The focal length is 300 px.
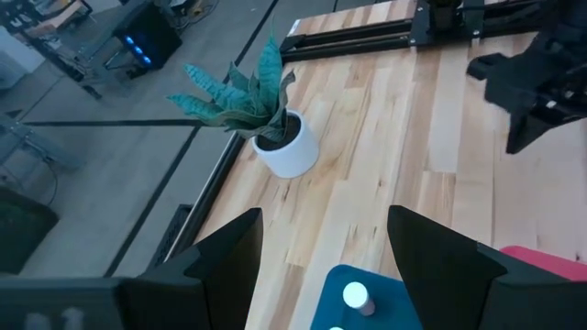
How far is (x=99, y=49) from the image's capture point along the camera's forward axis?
309.0cm

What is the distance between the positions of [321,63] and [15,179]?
3.488 m

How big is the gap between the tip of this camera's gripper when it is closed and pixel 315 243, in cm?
34.3

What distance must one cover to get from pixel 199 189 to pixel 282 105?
161.0 cm

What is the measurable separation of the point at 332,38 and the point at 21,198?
2.606 m

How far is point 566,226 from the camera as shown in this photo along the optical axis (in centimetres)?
33.2

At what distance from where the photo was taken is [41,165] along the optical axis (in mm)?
2971

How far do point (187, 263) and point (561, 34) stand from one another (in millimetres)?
372

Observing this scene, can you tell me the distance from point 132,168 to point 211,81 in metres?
2.227

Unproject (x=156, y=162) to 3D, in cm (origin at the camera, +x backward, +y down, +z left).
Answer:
(-225.3, -3.9, 106.5)

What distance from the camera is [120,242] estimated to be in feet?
6.186

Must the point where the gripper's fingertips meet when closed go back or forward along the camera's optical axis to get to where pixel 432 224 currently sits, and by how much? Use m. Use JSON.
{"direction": "back", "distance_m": 0.023}

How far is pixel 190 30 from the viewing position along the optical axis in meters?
3.564

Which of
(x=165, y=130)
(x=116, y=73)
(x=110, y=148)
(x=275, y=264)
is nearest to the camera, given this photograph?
(x=275, y=264)

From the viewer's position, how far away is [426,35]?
0.565m

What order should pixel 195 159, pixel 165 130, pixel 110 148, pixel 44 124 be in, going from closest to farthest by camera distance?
pixel 195 159
pixel 165 130
pixel 110 148
pixel 44 124

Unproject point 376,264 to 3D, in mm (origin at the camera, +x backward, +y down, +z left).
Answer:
(-389, 127, -105)

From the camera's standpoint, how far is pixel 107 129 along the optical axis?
2.901 metres

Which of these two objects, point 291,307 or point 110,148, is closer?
point 291,307

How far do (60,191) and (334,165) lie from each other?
9.677 ft

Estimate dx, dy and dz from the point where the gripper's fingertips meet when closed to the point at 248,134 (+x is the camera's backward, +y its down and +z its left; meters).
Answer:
(-0.319, -0.067, 0.080)

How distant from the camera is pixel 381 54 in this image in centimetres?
62.5

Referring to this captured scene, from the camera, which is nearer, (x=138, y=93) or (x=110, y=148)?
(x=110, y=148)

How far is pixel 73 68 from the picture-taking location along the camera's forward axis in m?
3.310

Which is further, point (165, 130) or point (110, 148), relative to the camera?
point (110, 148)

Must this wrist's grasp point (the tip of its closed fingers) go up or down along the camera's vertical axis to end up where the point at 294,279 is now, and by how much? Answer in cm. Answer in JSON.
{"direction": "down", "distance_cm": 13.9}

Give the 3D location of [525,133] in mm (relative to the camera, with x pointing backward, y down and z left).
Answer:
(-330, -39, -257)
